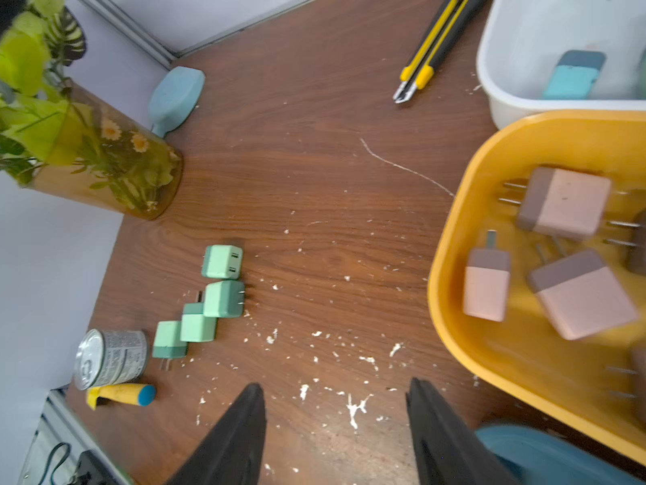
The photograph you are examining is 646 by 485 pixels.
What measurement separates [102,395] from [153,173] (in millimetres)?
348

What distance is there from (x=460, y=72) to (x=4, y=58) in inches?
20.50

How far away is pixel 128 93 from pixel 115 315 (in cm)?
45.9

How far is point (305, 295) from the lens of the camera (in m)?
0.32

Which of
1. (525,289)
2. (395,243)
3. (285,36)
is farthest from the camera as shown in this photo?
(285,36)

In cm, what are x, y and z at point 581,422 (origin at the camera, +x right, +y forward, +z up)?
(13.0, 13.4, -8.4)

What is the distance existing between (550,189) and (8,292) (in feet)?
2.70

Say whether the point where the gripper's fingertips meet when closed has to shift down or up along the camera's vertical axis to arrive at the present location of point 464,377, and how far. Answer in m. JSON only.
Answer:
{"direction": "down", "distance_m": 0.051}

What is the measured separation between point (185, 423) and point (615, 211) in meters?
0.49

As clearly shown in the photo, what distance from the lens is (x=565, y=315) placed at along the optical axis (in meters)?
0.17

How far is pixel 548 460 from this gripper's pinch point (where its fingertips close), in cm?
12.2

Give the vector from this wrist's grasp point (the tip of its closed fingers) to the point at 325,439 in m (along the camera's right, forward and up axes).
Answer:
(0.001, 0.168, -0.127)

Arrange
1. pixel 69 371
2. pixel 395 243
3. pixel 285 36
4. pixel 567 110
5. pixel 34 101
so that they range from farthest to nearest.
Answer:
1. pixel 69 371
2. pixel 285 36
3. pixel 34 101
4. pixel 395 243
5. pixel 567 110

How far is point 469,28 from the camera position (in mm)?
302

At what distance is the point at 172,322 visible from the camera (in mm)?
394

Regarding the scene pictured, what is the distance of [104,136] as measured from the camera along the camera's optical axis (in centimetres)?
43.4

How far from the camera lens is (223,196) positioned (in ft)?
1.50

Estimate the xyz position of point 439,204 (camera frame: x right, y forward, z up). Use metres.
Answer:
(0.115, 0.267, 0.035)

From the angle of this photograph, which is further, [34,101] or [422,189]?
[34,101]

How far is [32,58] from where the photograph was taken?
34.8cm

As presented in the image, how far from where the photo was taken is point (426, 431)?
0.08 metres

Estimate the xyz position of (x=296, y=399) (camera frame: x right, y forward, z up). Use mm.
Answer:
(-27, 289, -156)

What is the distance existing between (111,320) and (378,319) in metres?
0.54

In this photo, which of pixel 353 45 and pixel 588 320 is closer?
pixel 588 320

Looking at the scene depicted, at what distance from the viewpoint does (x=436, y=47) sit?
29.6cm

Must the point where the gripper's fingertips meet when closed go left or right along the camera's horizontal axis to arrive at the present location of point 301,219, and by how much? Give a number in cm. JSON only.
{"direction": "left", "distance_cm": 2.9}

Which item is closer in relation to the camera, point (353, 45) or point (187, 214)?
point (353, 45)
